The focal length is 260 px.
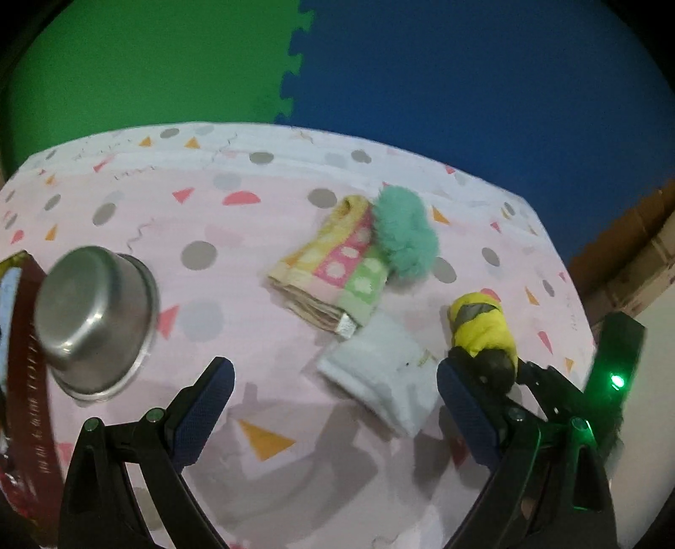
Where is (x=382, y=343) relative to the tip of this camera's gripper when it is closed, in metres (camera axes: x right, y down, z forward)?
(0.032, 0.004, 0.043)

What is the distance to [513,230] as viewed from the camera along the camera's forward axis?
0.373 m

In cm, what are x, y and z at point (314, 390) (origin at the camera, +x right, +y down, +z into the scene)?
(-1.5, 7.0, 16.7)

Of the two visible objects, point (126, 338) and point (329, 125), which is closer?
point (126, 338)

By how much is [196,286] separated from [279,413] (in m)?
0.114

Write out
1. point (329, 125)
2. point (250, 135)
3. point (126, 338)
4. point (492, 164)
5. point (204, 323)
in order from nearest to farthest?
point (126, 338), point (204, 323), point (250, 135), point (329, 125), point (492, 164)

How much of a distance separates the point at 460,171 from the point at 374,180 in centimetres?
23.6

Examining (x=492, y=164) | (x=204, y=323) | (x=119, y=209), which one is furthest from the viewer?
(x=492, y=164)

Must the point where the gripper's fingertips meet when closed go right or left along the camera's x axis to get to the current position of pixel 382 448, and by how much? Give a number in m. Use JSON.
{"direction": "right", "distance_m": 0.032}

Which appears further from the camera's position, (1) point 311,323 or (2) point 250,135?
(2) point 250,135

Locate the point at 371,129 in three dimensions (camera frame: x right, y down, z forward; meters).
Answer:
(0.059, -0.258, 0.370)

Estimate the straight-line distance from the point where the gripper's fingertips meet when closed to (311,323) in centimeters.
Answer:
6.5

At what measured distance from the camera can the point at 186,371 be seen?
0.488 feet

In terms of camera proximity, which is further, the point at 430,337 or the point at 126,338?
the point at 430,337

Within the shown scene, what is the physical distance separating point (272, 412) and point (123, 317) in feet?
0.393

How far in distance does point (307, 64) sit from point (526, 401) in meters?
0.513

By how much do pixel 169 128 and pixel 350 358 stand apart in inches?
16.73

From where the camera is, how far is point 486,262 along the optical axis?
29.4 cm

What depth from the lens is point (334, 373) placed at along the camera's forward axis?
156mm

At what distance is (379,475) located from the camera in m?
0.143

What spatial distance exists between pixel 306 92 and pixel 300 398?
1.322 ft

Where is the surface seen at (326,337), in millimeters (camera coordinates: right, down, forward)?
(-7, 37, 191)

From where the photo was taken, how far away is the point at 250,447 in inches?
5.31

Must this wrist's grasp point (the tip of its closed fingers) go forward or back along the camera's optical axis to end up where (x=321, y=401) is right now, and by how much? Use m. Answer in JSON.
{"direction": "forward", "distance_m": 0.034}

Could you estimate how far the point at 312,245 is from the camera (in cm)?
20.2

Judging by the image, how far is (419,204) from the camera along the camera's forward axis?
22.1cm

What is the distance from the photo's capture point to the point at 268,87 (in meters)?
0.301
